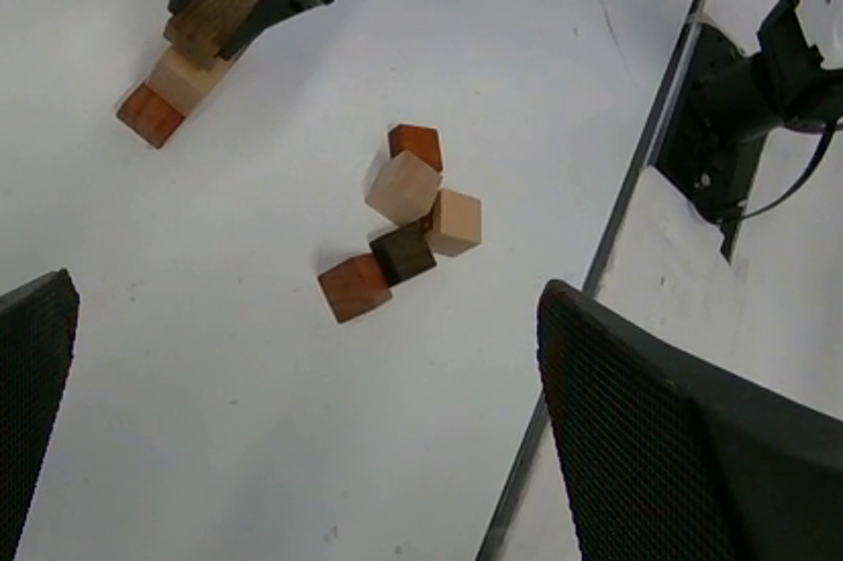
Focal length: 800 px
Lateral shift needed to align the end effector with the tower @ [170, 94]? (Unit: inches) Digits only. Positive means right.
Answer:
-3.3
would 20 inches of forward travel leave the gripper short of the tower @ [170, 94]
Answer:
no
